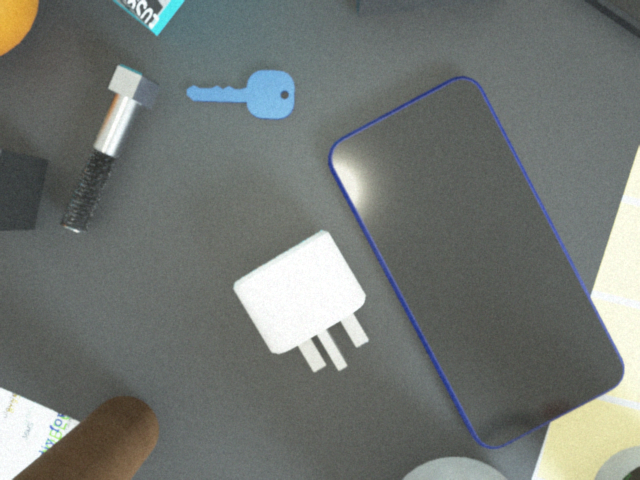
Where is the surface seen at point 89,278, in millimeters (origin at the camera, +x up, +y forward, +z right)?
(-18, 239, -106)

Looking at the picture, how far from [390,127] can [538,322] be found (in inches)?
4.28

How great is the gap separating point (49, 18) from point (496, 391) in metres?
0.263

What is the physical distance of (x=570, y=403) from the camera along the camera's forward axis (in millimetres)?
232

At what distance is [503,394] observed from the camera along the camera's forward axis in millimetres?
232

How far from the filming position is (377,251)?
9.06 inches

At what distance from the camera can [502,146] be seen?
0.748ft

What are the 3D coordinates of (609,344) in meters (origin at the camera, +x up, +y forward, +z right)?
(-0.047, 0.231, 0.129)

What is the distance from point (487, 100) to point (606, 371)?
0.132 m

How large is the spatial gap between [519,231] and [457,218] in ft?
0.092

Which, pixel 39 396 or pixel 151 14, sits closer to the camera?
pixel 151 14

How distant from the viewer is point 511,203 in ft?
0.750

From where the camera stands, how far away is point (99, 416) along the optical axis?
0.705 ft

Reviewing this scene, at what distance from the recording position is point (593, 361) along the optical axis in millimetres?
231

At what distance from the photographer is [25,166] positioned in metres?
0.219

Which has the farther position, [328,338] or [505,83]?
[505,83]
